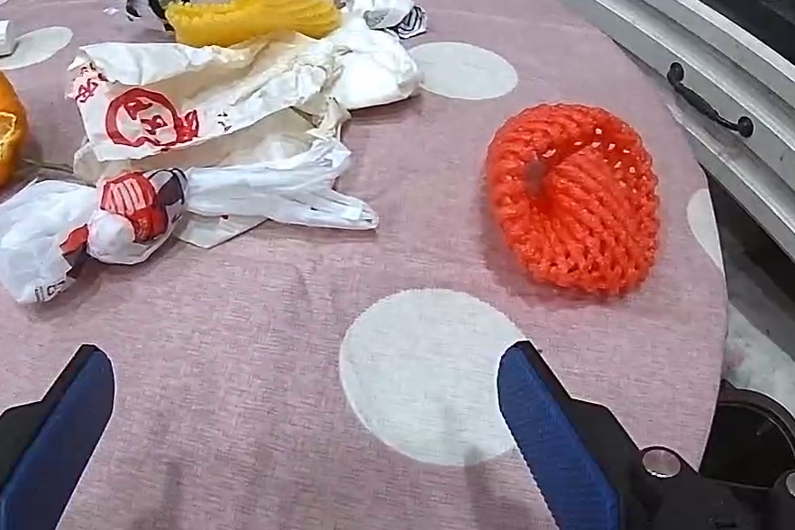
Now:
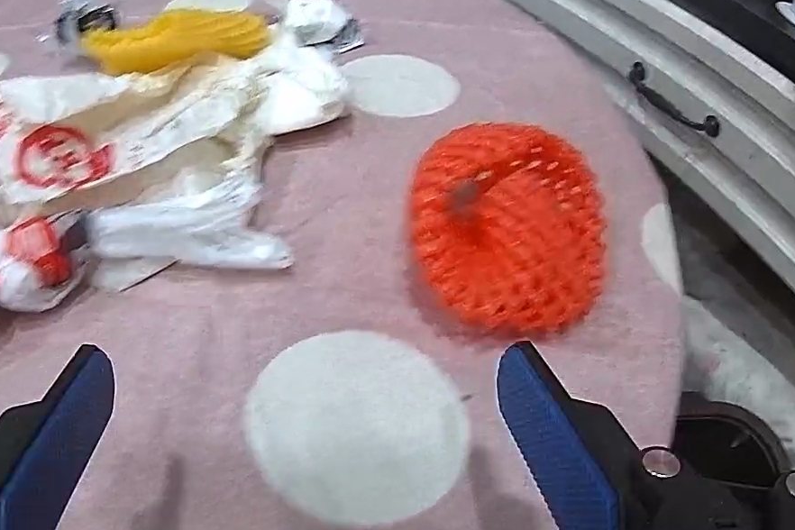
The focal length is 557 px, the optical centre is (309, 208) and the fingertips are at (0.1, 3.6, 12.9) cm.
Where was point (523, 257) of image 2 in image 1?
[591, 224]
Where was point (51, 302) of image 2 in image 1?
[142, 256]
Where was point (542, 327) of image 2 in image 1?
[605, 289]
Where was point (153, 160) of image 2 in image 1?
[241, 126]
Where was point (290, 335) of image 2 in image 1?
[377, 291]
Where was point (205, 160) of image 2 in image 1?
[289, 129]
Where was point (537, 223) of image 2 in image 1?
[603, 194]
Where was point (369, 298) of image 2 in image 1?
[447, 260]
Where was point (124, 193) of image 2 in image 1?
[210, 156]
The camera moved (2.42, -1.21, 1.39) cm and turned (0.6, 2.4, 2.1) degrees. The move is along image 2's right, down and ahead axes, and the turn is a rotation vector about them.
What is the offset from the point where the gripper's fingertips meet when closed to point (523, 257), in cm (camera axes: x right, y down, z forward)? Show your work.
Same point in image 1: (591, 224)
Lens distortion: too large to triangulate
Estimated depth ≈ 17.3 cm
Right of the camera ≈ 7.0 cm
Down from the camera ≈ 1.6 cm
Offset = (right, down, depth) - fingertips = (7.0, 1.6, 17.3) - (0.1, 3.6, 12.9) = (6.9, -2.0, 4.4) cm
Between the fingers? no
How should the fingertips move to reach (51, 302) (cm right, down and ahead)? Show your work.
Same point in image 1: (142, 256)
Lens distortion: too large to triangulate
Estimated depth ≈ 19.4 cm
Right of the camera ≈ -9.8 cm
Down from the camera ≈ 3.6 cm
Offset = (right, down, depth) - fingertips = (-9.8, 3.6, 19.4) - (0.1, 3.6, 12.9) = (-9.9, 0.0, 6.5) cm
Between the fingers? no
